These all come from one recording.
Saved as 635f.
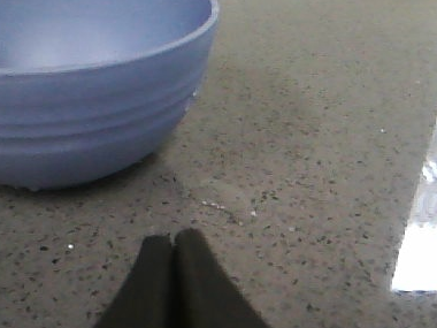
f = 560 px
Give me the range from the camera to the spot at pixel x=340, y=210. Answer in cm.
Roughly 24.7 centimeters.

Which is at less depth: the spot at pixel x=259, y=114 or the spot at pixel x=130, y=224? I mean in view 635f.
Pretty sure it's the spot at pixel x=130, y=224.

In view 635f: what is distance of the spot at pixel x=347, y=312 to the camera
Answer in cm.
It's about 20.0 centimeters away.

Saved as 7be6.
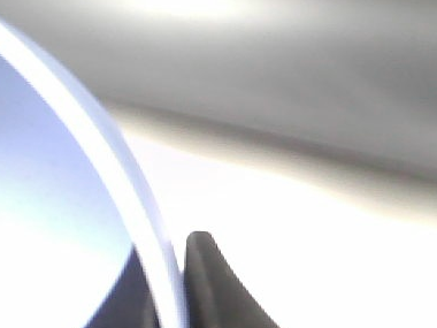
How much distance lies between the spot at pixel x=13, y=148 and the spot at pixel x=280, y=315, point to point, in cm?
It comes to 27.9 centimeters.

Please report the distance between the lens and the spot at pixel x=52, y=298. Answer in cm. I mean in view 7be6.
Roughly 14.8 centimeters from the viewpoint.

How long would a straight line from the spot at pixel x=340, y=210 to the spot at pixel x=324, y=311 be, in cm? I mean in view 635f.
I'd say 6.0 centimeters.

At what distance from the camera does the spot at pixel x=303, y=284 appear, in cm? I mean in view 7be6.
36.5 centimeters.

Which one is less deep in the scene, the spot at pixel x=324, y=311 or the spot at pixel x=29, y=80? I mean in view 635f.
That would be the spot at pixel x=29, y=80.

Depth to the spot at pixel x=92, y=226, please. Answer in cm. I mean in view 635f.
The spot at pixel x=92, y=226 sits about 22.6 centimeters away.

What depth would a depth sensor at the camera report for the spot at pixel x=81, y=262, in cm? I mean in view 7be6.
It's roughly 14.4 centimeters from the lens.

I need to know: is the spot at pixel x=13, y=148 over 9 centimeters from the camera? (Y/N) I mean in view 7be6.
Y

